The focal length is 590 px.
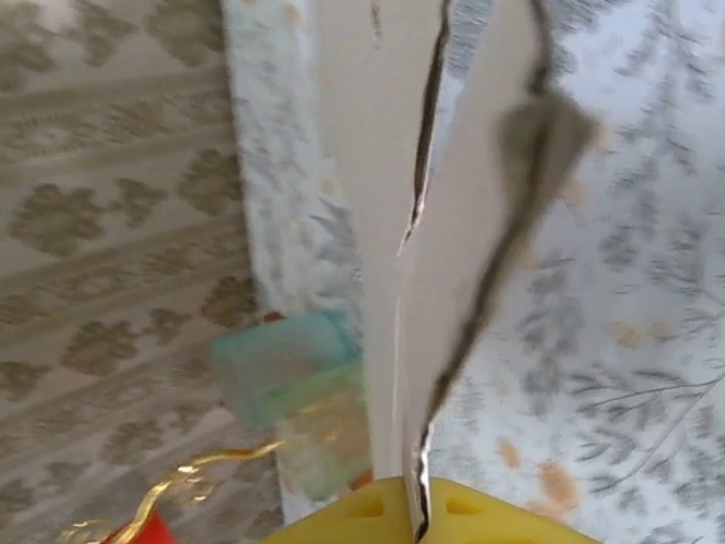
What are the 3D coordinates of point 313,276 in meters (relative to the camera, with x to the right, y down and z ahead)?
(-0.041, 0.004, 0.509)

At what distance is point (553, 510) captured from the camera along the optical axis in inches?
13.34

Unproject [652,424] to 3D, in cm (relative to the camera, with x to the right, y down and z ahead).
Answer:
(13.5, 7.1, 25.9)

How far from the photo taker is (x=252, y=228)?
0.587 meters

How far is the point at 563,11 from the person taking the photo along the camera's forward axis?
0.765 feet

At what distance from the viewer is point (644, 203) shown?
0.751ft

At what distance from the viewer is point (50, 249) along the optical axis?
20.18 inches

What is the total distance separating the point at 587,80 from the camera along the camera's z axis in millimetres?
233

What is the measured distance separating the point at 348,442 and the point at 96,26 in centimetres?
35.7

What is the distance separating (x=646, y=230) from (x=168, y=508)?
2.309ft

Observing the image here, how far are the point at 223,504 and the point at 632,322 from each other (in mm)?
701

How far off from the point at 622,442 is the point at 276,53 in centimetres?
34.9

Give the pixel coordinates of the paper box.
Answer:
(405, 156)

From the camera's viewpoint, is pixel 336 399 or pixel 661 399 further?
pixel 336 399

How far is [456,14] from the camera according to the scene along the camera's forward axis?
28.1cm

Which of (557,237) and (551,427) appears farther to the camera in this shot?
(551,427)

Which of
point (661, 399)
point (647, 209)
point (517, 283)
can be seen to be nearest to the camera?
point (647, 209)

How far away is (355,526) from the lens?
75mm
